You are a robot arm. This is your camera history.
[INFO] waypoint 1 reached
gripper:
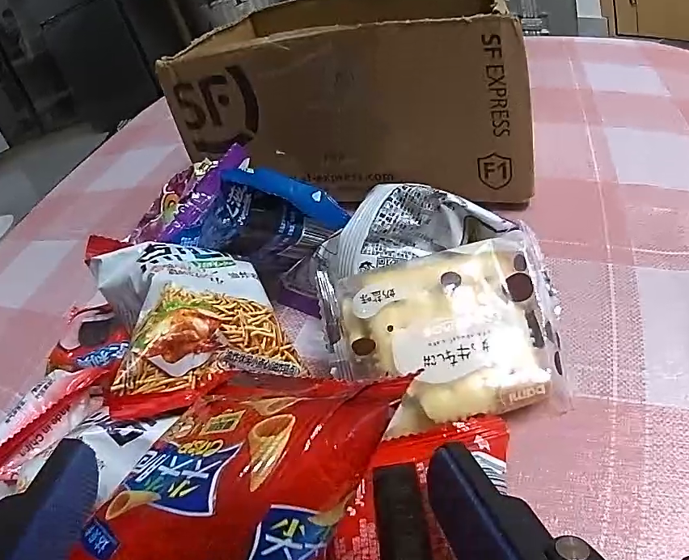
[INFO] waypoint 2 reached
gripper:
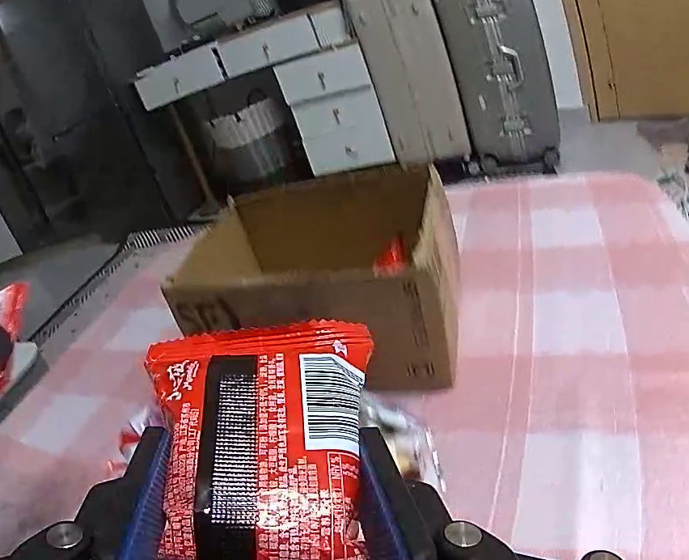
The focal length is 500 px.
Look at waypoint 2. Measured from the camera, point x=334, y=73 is 2.18 meters away.
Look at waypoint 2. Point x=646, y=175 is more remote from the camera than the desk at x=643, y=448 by 1.50 meters.
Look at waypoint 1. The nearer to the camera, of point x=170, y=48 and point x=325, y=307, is point x=325, y=307.
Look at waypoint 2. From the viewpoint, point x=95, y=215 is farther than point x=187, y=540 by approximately 2.72 meters.
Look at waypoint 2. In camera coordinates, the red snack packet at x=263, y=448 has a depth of 0.11 meters.
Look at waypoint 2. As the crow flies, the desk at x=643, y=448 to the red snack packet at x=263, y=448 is 0.30 meters.
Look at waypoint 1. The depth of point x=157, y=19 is 2.27 meters.
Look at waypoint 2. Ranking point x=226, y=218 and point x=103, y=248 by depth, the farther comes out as point x=103, y=248.
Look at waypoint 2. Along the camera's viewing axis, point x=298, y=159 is 2.61 meters out.
